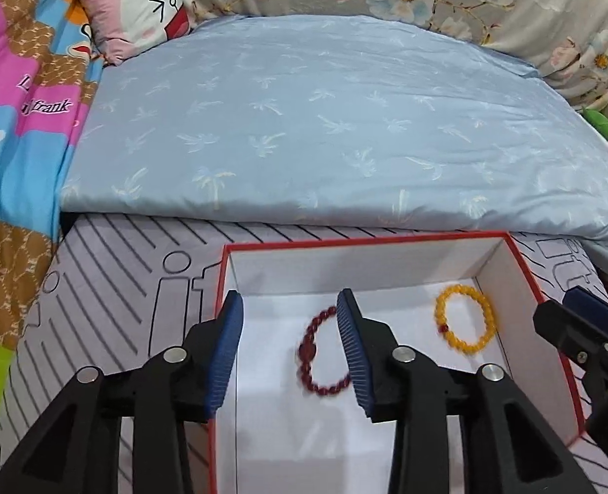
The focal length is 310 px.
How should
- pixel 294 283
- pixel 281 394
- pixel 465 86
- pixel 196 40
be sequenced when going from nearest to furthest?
pixel 281 394
pixel 294 283
pixel 465 86
pixel 196 40

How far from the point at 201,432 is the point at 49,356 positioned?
149 mm

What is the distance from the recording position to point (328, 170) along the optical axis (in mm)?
296

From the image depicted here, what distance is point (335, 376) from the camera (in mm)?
204

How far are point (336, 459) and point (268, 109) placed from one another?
386 millimetres

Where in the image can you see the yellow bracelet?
(466, 321)

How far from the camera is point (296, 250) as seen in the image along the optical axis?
0.667ft

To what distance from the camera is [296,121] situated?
0.352 m

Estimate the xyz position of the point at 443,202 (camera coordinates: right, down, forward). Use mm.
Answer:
(138, -41, 276)

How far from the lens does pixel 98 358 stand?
19.0 centimetres

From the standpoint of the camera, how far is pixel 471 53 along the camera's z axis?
0.711 metres

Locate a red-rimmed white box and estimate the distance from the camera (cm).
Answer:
[531,286], 18.7 cm

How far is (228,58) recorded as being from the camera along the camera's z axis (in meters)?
0.506

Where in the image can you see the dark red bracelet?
(320, 359)

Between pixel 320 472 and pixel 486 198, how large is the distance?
0.972 ft

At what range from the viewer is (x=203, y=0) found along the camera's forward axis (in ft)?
2.209

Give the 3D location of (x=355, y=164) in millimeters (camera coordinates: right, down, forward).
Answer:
(54, -85, 305)

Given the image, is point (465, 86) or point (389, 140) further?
point (465, 86)

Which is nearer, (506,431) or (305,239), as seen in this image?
(506,431)

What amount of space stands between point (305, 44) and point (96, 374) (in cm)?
72.5
